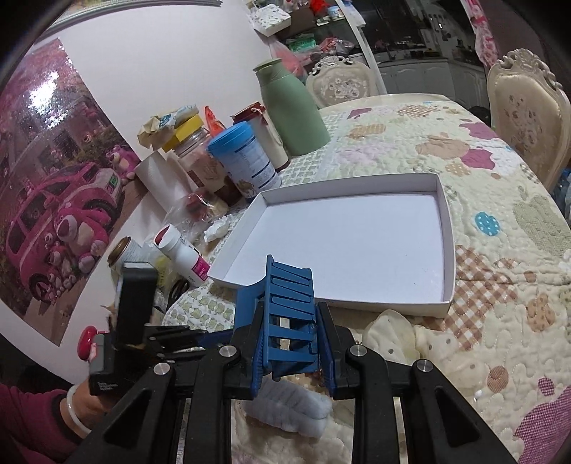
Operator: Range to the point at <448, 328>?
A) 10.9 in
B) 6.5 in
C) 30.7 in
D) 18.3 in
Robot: B)
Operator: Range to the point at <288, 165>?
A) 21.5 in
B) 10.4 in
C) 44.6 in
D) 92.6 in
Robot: A)
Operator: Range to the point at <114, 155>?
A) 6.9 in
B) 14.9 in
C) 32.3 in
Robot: B)
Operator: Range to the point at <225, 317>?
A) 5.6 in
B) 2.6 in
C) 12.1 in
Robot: C)
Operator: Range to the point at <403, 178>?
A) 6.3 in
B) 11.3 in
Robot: B)
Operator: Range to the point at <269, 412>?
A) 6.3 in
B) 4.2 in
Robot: A)
